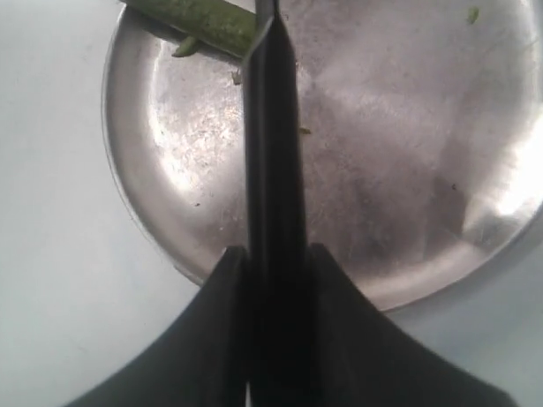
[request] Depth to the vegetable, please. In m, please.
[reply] roughly 0.249 m
